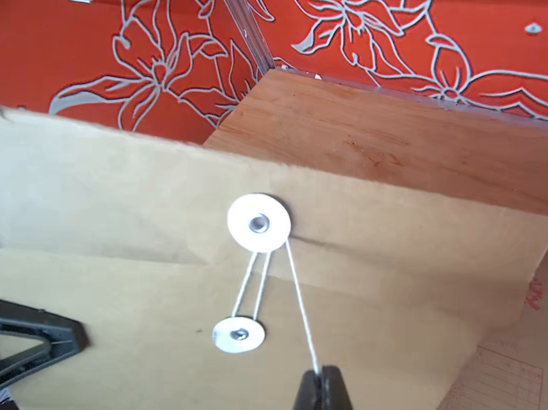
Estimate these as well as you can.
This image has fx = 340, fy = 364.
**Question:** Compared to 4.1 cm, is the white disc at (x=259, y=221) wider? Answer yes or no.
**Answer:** no

